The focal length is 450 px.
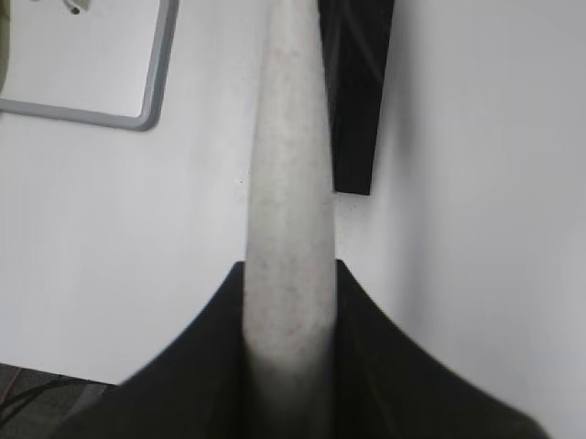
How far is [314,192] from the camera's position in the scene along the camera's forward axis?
88 mm

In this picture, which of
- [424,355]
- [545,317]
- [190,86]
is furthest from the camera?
[190,86]

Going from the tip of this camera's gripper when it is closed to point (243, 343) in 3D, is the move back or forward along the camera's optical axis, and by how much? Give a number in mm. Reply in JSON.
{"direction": "back", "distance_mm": 36}

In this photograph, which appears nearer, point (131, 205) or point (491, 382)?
point (491, 382)

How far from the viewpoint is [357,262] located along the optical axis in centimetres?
32.1

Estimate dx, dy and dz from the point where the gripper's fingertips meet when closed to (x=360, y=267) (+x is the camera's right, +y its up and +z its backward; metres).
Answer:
(0.048, -0.021, -0.200)

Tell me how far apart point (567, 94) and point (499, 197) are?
0.08m

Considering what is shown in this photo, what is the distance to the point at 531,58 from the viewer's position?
31.2 cm

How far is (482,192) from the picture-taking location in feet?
1.03

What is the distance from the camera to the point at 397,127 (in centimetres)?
32.1

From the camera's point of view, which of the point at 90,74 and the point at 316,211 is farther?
the point at 90,74

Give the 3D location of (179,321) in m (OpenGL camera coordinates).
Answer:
(-0.085, -0.088, -0.335)

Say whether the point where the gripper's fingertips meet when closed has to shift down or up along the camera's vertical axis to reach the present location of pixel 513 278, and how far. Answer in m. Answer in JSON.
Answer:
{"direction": "down", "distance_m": 0.026}

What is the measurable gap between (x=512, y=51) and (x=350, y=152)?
5.14 inches

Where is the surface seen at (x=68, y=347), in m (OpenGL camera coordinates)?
(-0.172, -0.110, -0.344)

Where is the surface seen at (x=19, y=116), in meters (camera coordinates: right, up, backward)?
(-0.216, 0.068, -0.356)

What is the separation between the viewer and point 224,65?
0.34 m

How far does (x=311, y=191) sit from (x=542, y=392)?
0.30 meters

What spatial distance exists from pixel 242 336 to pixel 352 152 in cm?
24.7

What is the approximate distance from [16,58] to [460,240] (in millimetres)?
362

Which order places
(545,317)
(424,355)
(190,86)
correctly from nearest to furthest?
(424,355) < (545,317) < (190,86)

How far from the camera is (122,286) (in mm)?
342

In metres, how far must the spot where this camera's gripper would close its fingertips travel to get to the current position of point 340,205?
0.21

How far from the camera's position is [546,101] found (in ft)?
1.02

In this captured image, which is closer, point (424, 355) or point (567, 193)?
point (424, 355)

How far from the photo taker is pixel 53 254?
13.73 inches

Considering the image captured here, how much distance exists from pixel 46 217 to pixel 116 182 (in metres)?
0.06
